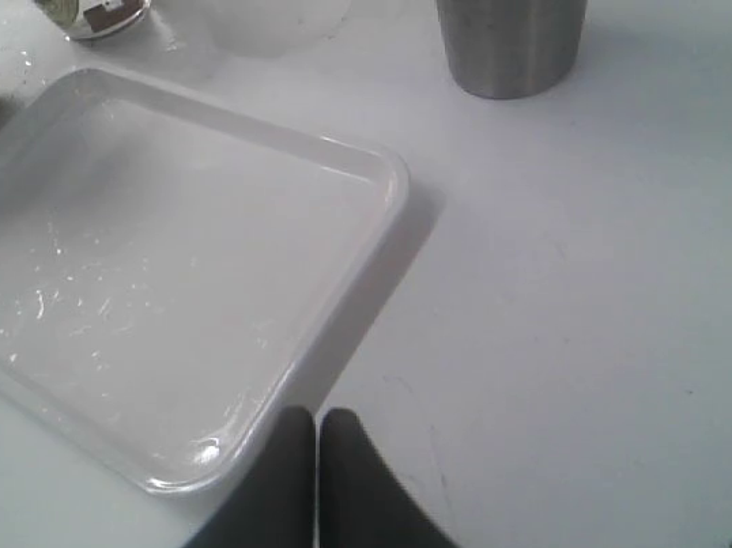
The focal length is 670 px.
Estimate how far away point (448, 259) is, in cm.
28.5
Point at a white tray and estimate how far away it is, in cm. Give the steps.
Location: (143, 264)
Opposite edges: (42, 418), (248, 117)
Size in the image = √((248 − 42)² + (418 − 117)²) = 365 px
True size ≈ 17.9 cm
Distance = focal length × true size ÷ size in the image = 670 × 17.9 ÷ 365 = 32.9 cm
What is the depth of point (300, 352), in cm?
26.6
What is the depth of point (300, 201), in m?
0.321
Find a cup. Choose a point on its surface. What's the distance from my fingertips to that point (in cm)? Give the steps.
Where the fingertips would meet: at (315, 486), depth ≈ 12.0 cm
Cup: at (513, 48), depth ≈ 29.7 cm
Ahead = object depth − fingertip depth = 29.7 − 12.0 = 17.7 cm
Right of the fingertips ≈ 8.9 cm
Down from the fingertips ≈ -14.3 cm
Straight-line distance = √(ahead² + right² + down²) = √(17.7² + 8.9² + (-14.3)²) = 24.4 cm
